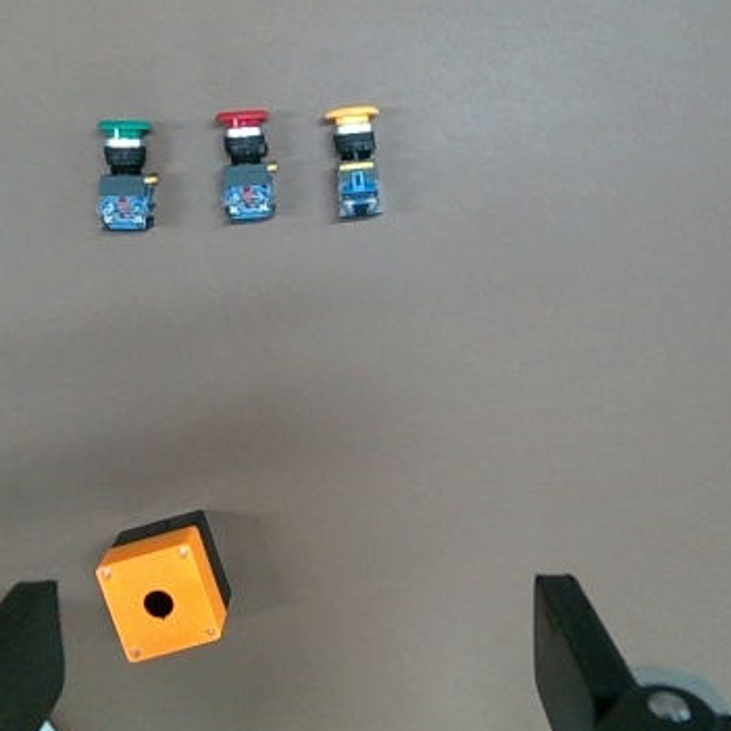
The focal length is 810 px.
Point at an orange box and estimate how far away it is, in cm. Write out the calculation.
Location: (163, 582)
Opposite edges: (147, 525), (182, 649)
Apparent size = sqrt((182 - 147)^2 + (649 - 525)^2) = 129 px
Real size ≈ 9.6 cm
Depth = focal length * real size / apparent size = 810 * 9.6 / 129 = 60.3 cm
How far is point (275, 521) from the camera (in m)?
0.64
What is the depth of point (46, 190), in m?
0.60
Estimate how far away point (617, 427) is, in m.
0.63
